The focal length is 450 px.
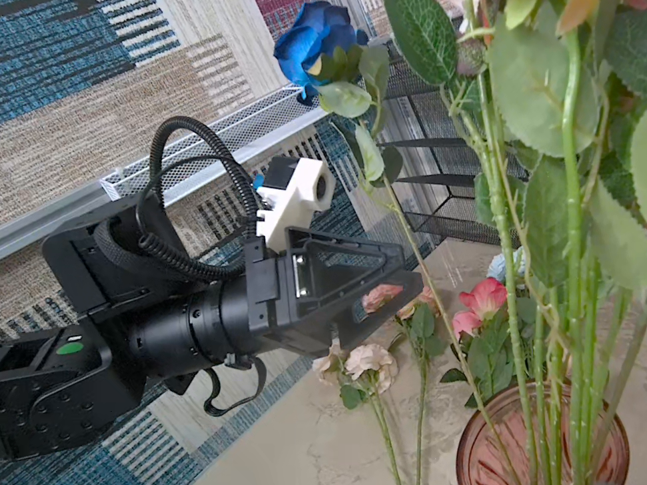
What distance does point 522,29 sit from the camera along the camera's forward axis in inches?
6.32

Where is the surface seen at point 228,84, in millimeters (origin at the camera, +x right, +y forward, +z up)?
(-139, 792, 232)

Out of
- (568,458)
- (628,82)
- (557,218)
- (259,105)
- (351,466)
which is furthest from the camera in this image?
(259,105)

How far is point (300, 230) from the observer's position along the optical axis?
32.9 centimetres

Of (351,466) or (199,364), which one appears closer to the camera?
(199,364)

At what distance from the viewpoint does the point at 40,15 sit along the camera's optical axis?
26.77 inches

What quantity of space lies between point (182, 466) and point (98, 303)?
576mm

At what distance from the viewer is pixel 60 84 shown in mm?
696

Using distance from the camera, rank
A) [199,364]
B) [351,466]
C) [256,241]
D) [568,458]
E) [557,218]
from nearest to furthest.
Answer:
[557,218], [568,458], [256,241], [199,364], [351,466]

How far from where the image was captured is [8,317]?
69.2cm

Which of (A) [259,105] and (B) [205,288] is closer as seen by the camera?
(B) [205,288]

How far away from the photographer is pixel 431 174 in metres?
0.90

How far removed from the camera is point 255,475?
67.6 centimetres

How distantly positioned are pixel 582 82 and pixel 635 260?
7.2cm

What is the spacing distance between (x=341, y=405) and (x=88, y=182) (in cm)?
45.7

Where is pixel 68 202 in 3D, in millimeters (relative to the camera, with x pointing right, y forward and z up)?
(-315, 689, 45)

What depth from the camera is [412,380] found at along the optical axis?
0.66m

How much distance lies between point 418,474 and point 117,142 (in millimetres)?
588

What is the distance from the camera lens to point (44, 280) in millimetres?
706

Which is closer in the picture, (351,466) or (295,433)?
(351,466)

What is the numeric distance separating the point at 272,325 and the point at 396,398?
400mm

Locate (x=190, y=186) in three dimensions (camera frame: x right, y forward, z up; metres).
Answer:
(-0.171, 0.692, 0.069)

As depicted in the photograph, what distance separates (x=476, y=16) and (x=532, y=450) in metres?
0.22
